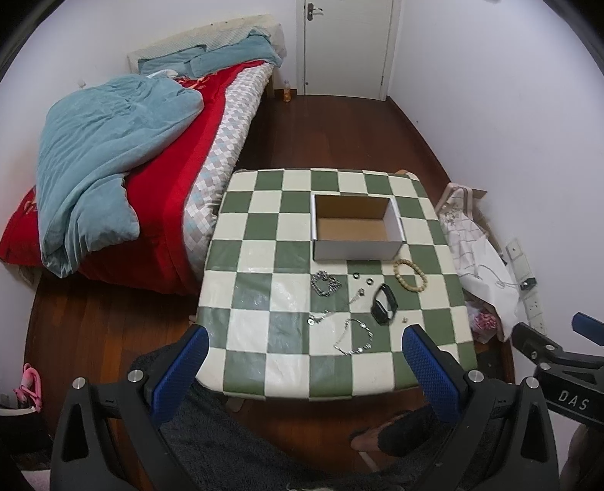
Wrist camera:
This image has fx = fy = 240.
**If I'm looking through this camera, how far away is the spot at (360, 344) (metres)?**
~0.388 m

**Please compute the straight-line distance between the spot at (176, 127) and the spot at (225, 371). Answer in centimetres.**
~78.7 cm

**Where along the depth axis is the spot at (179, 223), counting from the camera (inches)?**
~20.5 in

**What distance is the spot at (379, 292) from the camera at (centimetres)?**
~44.4 cm

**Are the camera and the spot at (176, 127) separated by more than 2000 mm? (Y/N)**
N

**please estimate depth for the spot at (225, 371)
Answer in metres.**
~0.357 m

